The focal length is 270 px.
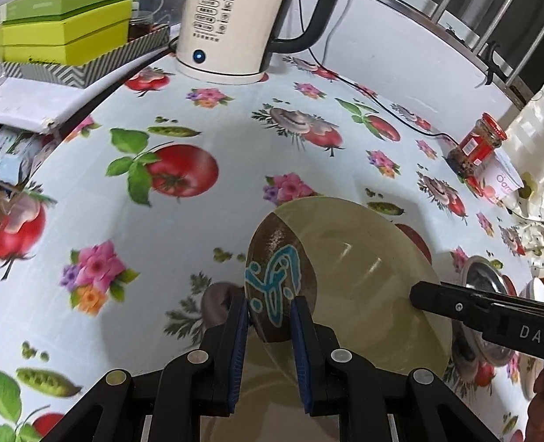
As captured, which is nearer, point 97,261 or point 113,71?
point 97,261

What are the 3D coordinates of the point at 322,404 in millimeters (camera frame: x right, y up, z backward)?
(14, -50, -61)

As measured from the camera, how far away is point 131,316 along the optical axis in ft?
0.498

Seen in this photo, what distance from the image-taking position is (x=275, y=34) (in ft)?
1.042

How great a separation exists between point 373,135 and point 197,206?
30.1 centimetres

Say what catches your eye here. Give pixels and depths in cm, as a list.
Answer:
- flowered tablecloth (115,213): 18.9 cm
- white kettle (238,16): 26.4 cm
- beige plate (361,279): 16.2 cm
- red-lidded jar (476,147): 38.1 cm

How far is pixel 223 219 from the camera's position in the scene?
215 mm

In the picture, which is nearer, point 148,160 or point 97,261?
point 97,261

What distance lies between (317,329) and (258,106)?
0.306m

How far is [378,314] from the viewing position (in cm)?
15.3

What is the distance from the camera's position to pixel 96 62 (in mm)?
261

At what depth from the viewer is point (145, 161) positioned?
225 mm

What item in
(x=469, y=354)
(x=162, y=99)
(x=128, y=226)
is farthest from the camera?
(x=162, y=99)

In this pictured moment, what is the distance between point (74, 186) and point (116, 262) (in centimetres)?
8.8

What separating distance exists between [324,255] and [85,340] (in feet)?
0.542

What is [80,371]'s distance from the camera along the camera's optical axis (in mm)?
119

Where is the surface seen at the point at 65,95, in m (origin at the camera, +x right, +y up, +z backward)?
(-0.275, 0.174, -0.255)

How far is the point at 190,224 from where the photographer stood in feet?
0.668
